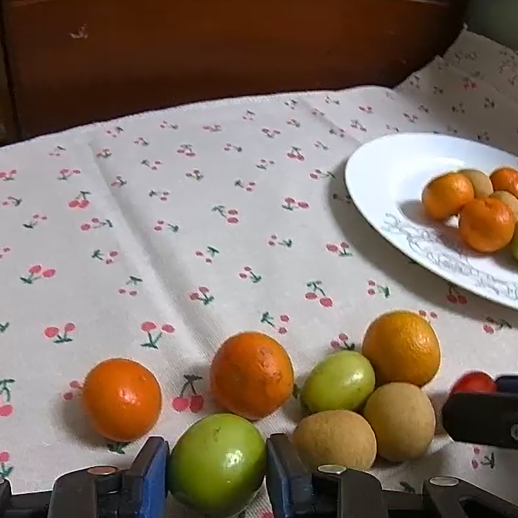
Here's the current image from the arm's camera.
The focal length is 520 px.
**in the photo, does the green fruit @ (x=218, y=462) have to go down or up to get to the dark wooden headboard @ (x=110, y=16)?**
Up.

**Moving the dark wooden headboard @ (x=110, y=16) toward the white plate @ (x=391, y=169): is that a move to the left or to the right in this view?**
Right.

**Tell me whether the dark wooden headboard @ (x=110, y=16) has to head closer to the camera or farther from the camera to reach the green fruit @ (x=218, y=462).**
Closer.

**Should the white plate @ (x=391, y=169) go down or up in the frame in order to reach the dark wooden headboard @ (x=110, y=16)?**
Up.

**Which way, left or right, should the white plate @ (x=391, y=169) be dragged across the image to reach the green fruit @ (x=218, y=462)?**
Left.

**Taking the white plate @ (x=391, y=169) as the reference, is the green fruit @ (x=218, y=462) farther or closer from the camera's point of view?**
Closer.

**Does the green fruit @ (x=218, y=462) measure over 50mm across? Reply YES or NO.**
NO.

